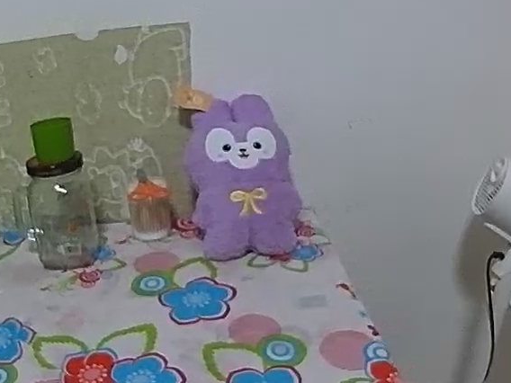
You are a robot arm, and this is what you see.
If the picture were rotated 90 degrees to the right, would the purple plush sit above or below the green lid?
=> below
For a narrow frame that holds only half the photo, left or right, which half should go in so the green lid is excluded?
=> right
